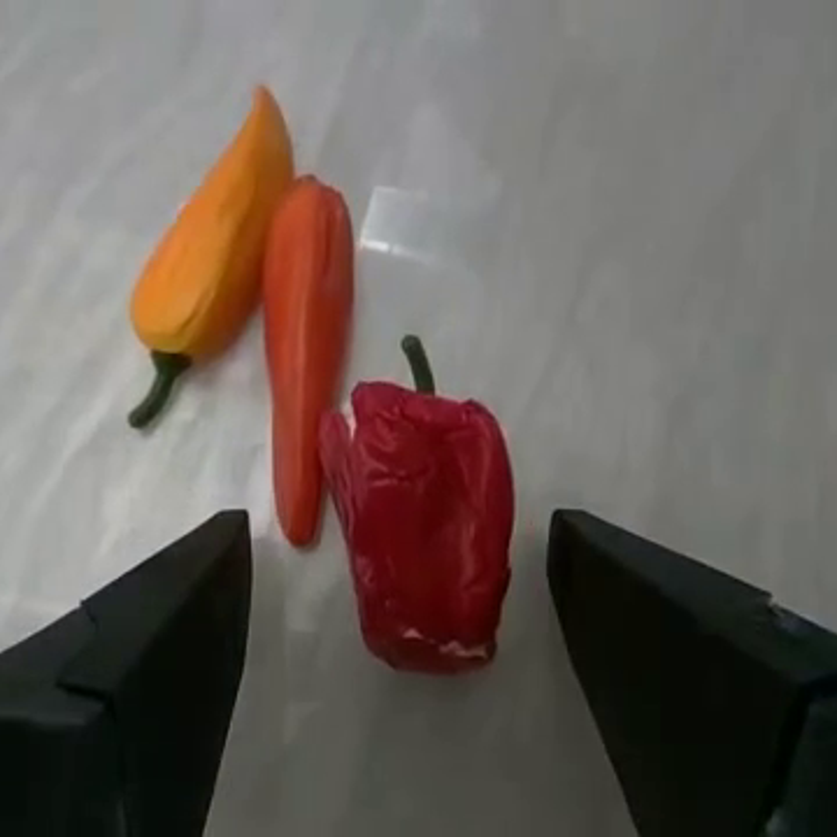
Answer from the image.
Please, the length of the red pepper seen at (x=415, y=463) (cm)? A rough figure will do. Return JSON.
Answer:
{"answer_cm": 4}
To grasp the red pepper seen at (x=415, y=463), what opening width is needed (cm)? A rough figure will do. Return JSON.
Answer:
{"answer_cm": 2}
